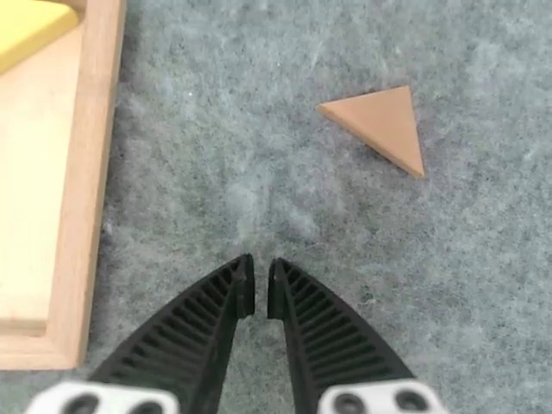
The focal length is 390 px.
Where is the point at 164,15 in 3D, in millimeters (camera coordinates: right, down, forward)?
(-42, -68, 138)

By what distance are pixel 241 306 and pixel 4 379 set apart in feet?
0.26

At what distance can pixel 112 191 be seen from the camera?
0.13 metres

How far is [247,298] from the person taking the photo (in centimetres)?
12.0

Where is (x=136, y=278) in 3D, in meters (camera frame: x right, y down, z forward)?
(-0.049, 0.024, 0.131)

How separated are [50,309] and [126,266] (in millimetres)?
25

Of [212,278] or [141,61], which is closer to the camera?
[212,278]

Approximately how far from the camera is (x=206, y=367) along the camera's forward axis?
8.6 centimetres

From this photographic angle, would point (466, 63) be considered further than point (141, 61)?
Yes

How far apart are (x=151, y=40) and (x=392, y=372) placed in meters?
0.13

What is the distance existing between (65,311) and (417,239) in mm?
124

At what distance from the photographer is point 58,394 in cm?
7.0

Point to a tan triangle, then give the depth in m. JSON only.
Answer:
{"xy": [384, 127], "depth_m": 0.144}

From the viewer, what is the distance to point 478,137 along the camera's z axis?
0.526 ft

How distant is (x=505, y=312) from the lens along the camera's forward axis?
158mm

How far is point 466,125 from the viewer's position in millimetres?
160

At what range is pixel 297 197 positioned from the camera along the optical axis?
0.14 meters

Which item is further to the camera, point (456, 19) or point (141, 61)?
point (456, 19)
